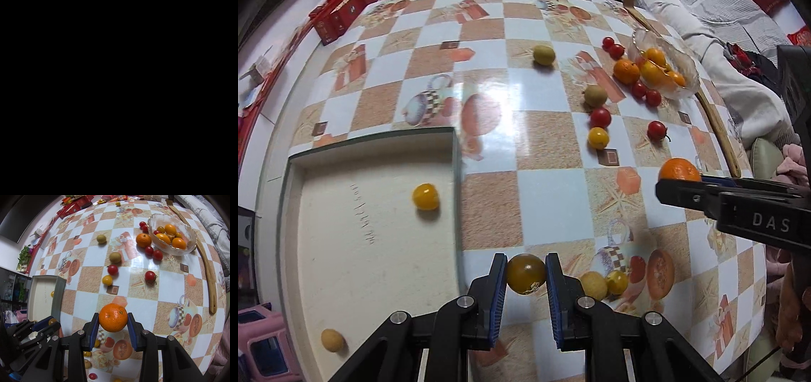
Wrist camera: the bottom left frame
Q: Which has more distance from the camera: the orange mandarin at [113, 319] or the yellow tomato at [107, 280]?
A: the yellow tomato
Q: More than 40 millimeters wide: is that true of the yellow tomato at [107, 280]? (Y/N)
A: N
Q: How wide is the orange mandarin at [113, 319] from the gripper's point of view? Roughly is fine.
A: 34 millimeters
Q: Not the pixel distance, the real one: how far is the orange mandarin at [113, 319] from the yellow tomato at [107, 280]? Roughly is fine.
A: 102 millimeters
